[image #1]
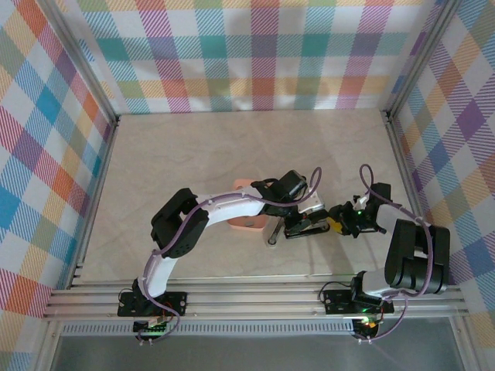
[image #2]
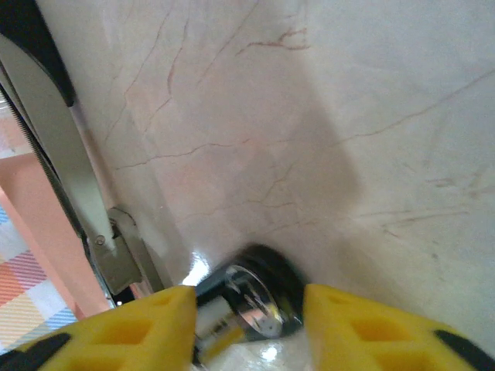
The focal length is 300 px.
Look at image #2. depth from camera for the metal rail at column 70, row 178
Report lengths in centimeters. 17.4
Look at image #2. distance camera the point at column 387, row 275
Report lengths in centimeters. 8.1
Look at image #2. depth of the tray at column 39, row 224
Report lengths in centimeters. 23.2
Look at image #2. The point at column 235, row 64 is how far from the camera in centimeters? 8.3
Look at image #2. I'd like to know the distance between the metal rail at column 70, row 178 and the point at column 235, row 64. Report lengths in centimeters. 13.6
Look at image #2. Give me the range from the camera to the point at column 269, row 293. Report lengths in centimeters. 10.7
